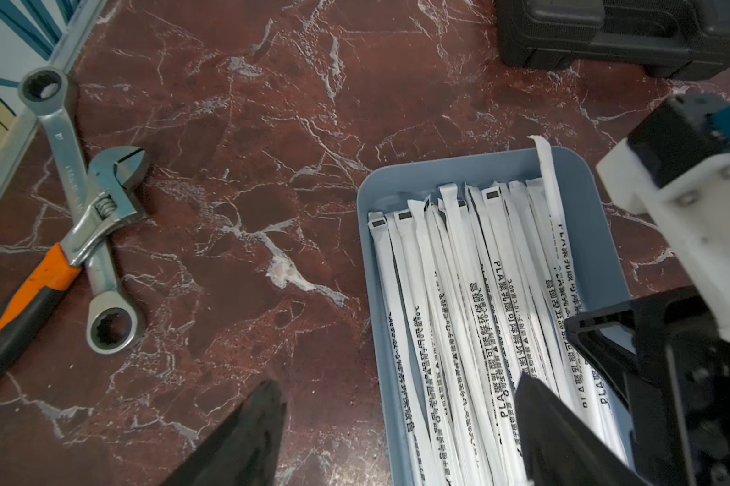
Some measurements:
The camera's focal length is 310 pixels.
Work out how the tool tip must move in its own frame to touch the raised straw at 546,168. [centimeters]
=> 11.9 centimeters right, 0.7 centimeters up and 17.8 centimeters forward
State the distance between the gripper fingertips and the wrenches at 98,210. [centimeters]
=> 26.5 centimeters
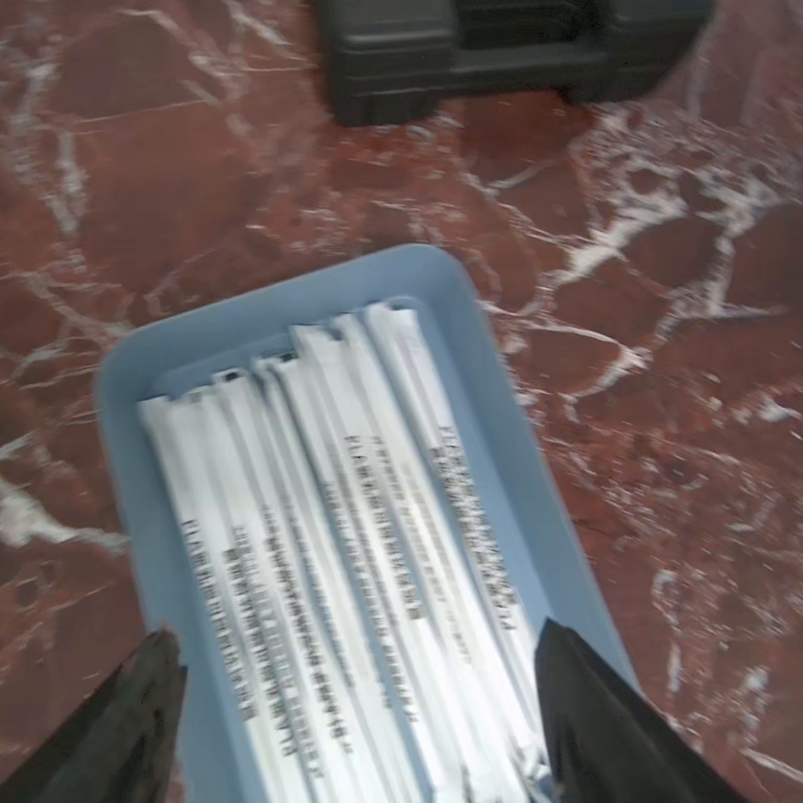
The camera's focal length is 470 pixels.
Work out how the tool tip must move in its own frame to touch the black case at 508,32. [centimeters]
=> 9.2 centimeters right, 13.7 centimeters up and 28.6 centimeters forward
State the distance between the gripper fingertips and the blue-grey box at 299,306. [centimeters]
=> 18.1 centimeters
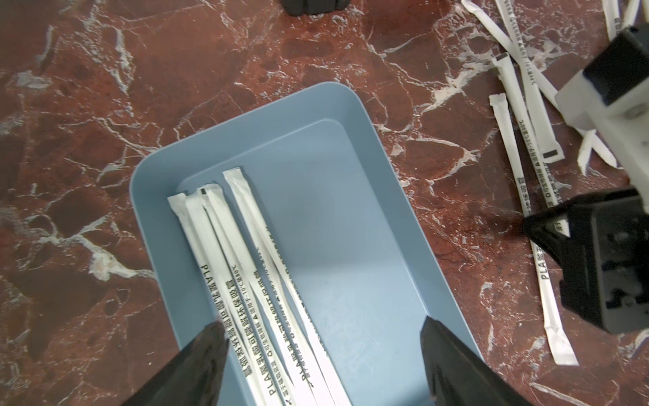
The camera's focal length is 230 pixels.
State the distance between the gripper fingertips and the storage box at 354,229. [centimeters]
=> 11.5 centimeters
